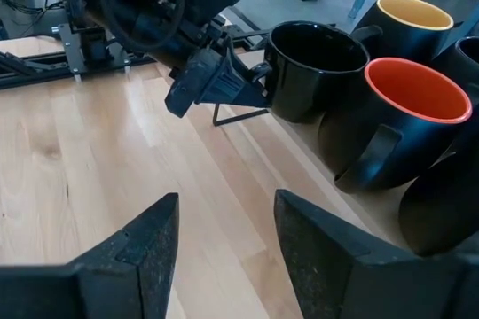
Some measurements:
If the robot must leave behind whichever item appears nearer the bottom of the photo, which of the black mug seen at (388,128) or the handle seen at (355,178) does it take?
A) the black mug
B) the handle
A)
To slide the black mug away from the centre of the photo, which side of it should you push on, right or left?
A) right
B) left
B)
